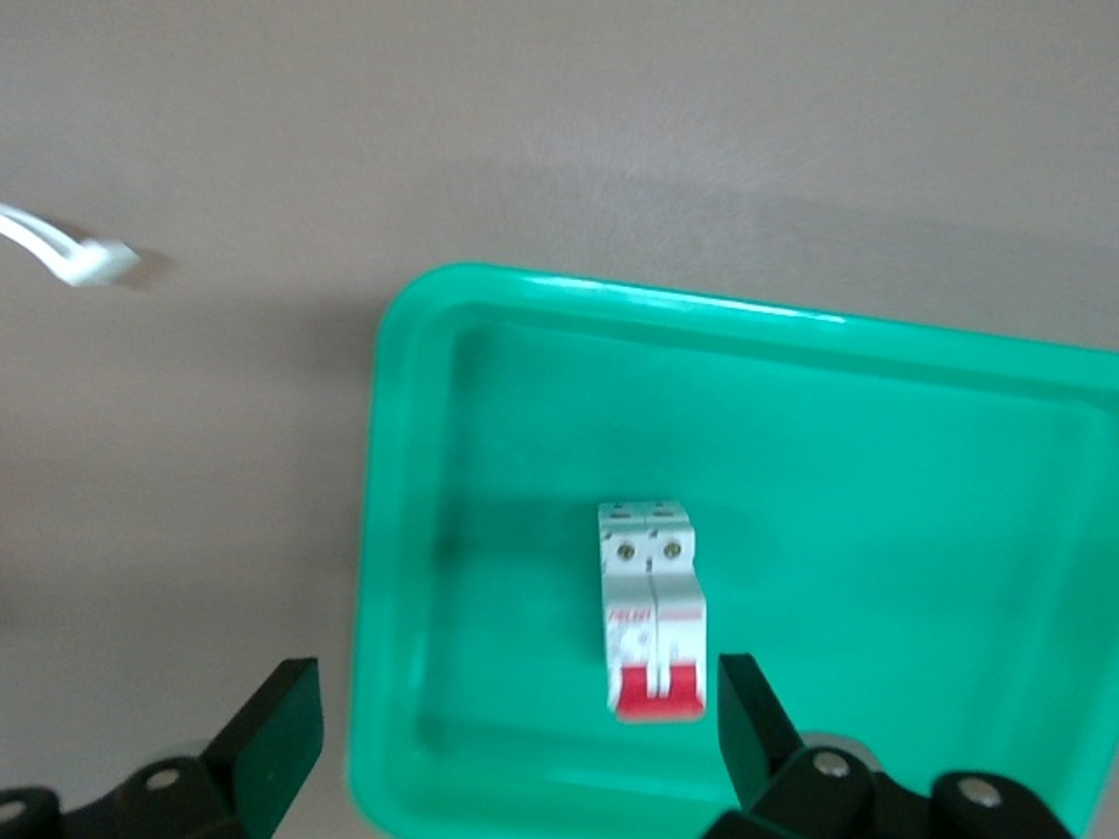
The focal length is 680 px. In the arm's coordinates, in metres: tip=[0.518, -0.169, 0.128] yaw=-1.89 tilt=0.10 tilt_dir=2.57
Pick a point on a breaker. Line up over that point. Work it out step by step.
Breaker: at (653, 609)
Where the gripper would land: (543, 492)
Gap right in the image ≈ 0.042 m
Gap up in the image ≈ -0.025 m
Image right, in the arm's axes = (cos(yaw), sin(yaw)) = (cos(-1.89), sin(-1.89)) = (-0.314, -0.949)
Image up, in the arm's axes = (-sin(yaw), cos(yaw)) = (0.949, -0.314)
Move = gap right * image right + gap up * image up = 0.042 * (-0.314, -0.949) + (-0.025) * (0.949, -0.314) = (-0.037, -0.032) m
Target = tip + move = (0.518, -0.169) + (-0.037, -0.032) = (0.481, -0.201) m
Distance to move = sqrt((-0.037)^2 + (-0.032)^2) = 0.049 m
Lined up before moving (within 0.02 m)? 0.049 >= 0.02, so no
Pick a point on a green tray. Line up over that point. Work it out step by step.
Green tray: at (910, 455)
Where the gripper would land: (543, 492)
Gap right in the image ≈ 0.158 m
Gap up in the image ≈ 0.015 m
Image right, in the arm's axes = (cos(yaw), sin(yaw)) = (cos(-1.89), sin(-1.89)) = (-0.314, -0.949)
Image up, in the arm's axes = (-sin(yaw), cos(yaw)) = (0.949, -0.314)
Move = gap right * image right + gap up * image up = 0.158 * (-0.314, -0.949) + 0.015 * (0.949, -0.314) = (-0.035, -0.155) m
Target = tip + move = (0.518, -0.169) + (-0.035, -0.155) = (0.483, -0.324) m
Distance to move = sqrt((-0.035)^2 + (-0.155)^2) = 0.159 m
Lined up before moving (within 0.02 m)? 0.159 >= 0.02, so no
